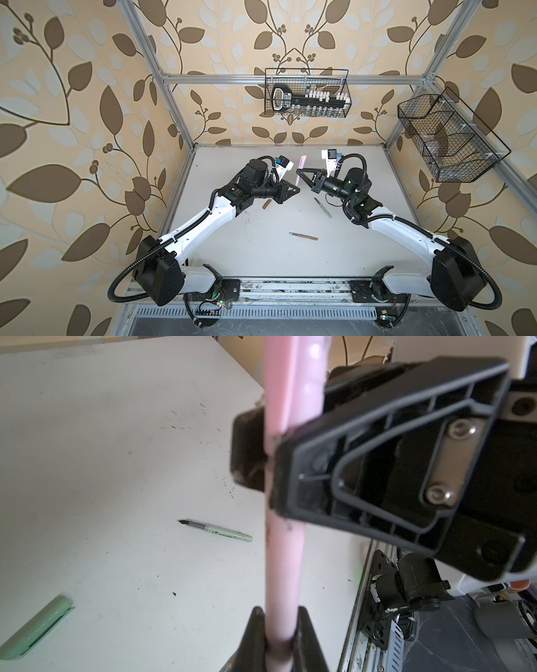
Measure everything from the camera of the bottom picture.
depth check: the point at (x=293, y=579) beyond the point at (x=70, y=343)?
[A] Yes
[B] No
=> [B]
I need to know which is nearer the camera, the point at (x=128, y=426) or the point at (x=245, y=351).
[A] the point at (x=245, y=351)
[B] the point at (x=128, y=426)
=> [B]
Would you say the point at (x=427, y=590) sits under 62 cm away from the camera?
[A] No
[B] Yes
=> [B]
